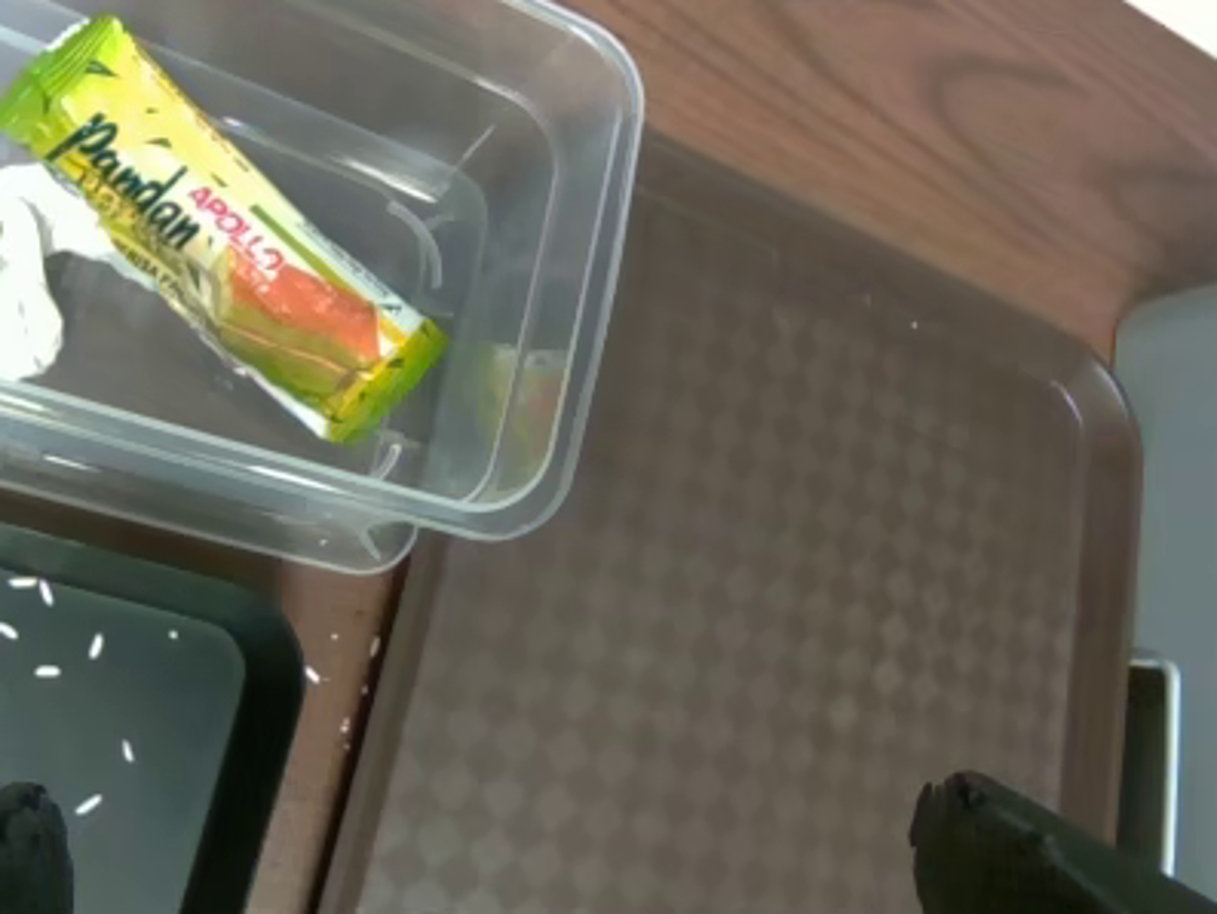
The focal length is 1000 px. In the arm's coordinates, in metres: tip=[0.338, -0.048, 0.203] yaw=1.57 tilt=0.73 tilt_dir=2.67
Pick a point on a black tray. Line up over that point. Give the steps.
Black tray: at (194, 694)
Going straight down, the gripper lands at: (206, 716)
Offset right in the picture ≈ -0.004 m
Offset up in the picture ≈ 0.007 m
Picture right, in the arm's axes = (cos(yaw), sin(yaw)) = (cos(1.57), sin(1.57)) = (0.001, 1.000)
Picture up, in the arm's axes = (-sin(yaw), cos(yaw)) = (-1.000, 0.001)
Move = offset right × picture right + offset up × picture up = -0.004 × (0.001, 1.000) + 0.007 × (-1.000, 0.001) = (-0.007, -0.004) m
New position = tip + move = (0.338, -0.048) + (-0.007, -0.004) = (0.331, -0.052) m
Length of the move = √((-0.007)² + (-0.004)²) = 0.008 m
Lined up before the move (within 0.02 m)? 0.008 < 0.02, so yes
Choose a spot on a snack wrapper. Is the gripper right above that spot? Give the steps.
Snack wrapper: at (283, 305)
Going straight down, the gripper lands at: (206, 716)
Offset right in the picture ≈ 0.013 m
Offset up in the picture ≈ 0.121 m
Picture right, in the arm's axes = (cos(yaw), sin(yaw)) = (cos(1.57), sin(1.57)) = (0.001, 1.000)
Picture up, in the arm's axes = (-sin(yaw), cos(yaw)) = (-1.000, 0.001)
Move = offset right × picture right + offset up × picture up = 0.013 × (0.001, 1.000) + 0.121 × (-1.000, 0.001) = (-0.121, 0.013) m
New position = tip + move = (0.338, -0.048) + (-0.121, 0.013) = (0.217, -0.035) m
Length of the move = √((-0.121)² + 0.013²) = 0.122 m
Lined up (within 0.02 m)? 0.122 ≥ 0.02, so no
